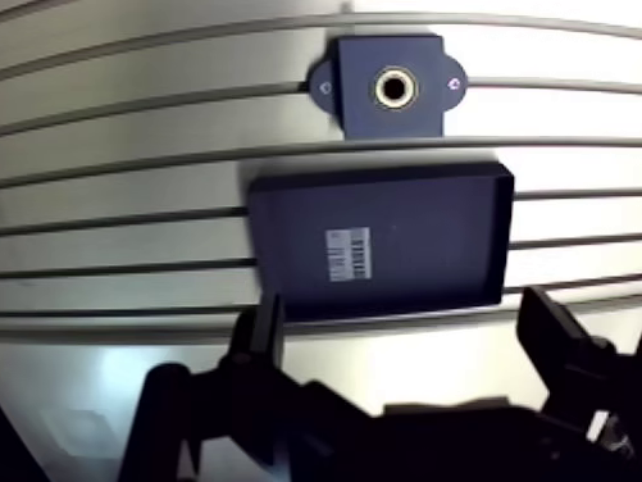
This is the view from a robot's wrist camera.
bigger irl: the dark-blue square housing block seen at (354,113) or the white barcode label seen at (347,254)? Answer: The dark-blue square housing block.
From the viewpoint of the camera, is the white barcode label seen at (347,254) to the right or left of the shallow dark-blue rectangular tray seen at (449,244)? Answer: Left.
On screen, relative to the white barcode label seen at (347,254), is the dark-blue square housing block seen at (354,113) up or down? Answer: Up.
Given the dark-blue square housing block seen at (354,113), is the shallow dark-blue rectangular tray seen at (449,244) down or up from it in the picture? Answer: Down.
